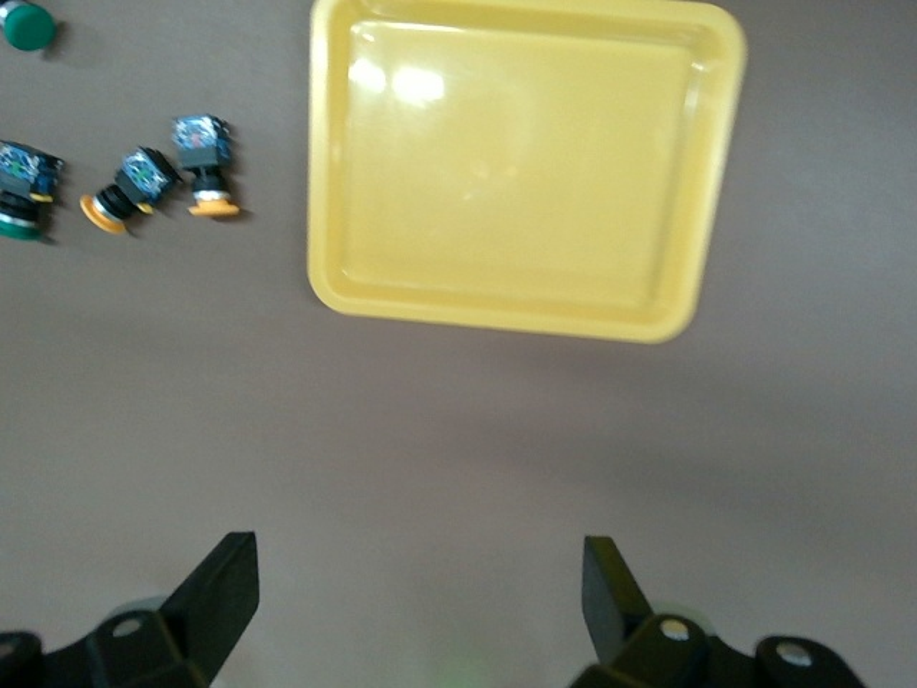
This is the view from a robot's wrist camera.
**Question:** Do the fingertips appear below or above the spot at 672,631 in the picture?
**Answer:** above

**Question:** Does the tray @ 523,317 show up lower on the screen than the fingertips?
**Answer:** no

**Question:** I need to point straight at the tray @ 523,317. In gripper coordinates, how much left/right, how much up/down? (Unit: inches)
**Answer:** right by 2.7 inches; up by 1.8 inches

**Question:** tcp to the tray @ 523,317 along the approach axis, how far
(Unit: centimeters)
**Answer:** approx. 33.3 centimeters

